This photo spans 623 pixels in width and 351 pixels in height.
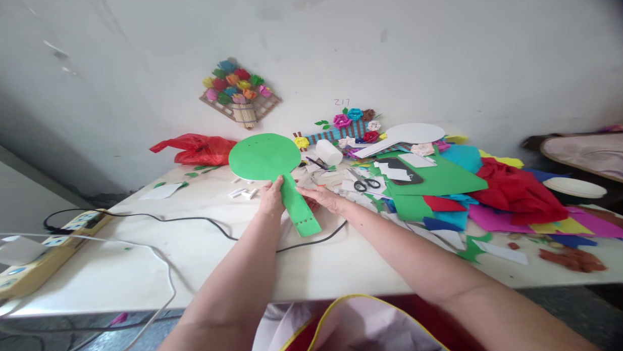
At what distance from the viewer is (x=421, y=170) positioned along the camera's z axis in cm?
47.7

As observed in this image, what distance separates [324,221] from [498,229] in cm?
33.5

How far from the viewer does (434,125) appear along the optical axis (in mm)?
628

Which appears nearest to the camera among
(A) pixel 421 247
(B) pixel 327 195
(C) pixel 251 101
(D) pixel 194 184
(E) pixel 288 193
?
(A) pixel 421 247

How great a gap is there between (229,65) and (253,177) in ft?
1.688

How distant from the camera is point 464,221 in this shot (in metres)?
0.338

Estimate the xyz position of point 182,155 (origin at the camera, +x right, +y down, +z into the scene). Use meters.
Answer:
(-0.538, -0.109, 0.649)

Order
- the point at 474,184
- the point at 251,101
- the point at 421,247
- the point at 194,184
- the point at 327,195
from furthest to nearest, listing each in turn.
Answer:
1. the point at 251,101
2. the point at 194,184
3. the point at 474,184
4. the point at 327,195
5. the point at 421,247

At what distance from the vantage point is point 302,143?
715mm

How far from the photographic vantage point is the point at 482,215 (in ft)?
1.116

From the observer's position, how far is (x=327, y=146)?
65.0cm

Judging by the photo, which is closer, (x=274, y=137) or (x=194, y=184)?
(x=274, y=137)

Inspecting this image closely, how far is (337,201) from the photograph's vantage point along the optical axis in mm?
315

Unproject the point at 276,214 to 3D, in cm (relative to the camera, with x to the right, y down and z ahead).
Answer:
(-7.1, 10.6, 32.4)

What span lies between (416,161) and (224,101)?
2.426ft

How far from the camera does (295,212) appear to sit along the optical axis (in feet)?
1.111

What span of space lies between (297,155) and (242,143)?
0.569ft

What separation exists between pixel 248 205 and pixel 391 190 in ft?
1.254

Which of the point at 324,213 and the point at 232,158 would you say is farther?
the point at 232,158

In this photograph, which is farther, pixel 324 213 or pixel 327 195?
pixel 324 213

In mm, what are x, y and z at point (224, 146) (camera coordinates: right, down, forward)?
(-356, -159, 644)

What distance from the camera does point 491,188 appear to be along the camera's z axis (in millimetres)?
326

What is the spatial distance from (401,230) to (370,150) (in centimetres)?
41.6
